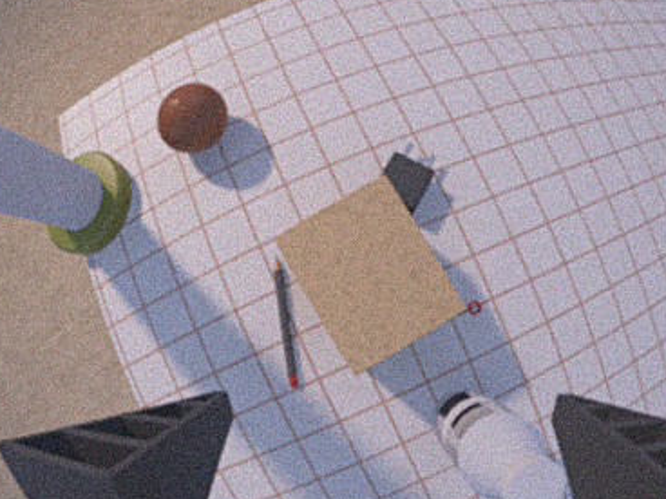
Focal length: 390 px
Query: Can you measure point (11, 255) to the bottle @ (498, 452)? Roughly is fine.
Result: 186 centimetres.
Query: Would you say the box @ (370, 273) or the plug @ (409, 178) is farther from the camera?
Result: The plug.
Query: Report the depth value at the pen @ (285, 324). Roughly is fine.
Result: 28 centimetres.
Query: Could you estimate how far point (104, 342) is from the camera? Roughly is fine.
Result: 122 centimetres.
